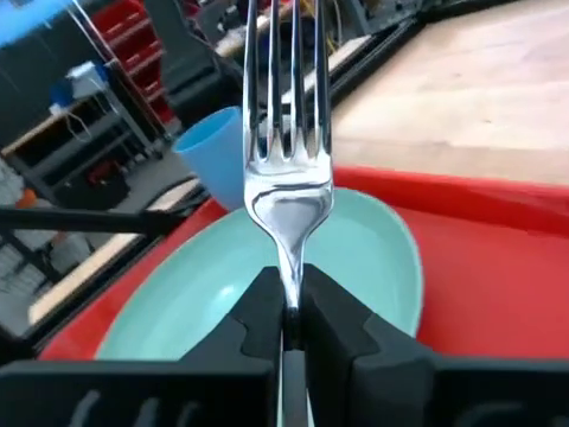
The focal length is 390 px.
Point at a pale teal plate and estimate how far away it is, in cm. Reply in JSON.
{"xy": [359, 247], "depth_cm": 27.0}
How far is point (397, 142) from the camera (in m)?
0.371
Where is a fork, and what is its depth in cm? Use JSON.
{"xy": [286, 177], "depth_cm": 10.5}
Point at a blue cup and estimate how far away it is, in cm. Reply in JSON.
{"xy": [210, 144], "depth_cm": 35.3}
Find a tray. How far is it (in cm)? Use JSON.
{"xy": [520, 241], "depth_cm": 22.2}
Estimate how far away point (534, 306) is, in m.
0.190
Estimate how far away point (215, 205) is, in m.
0.433
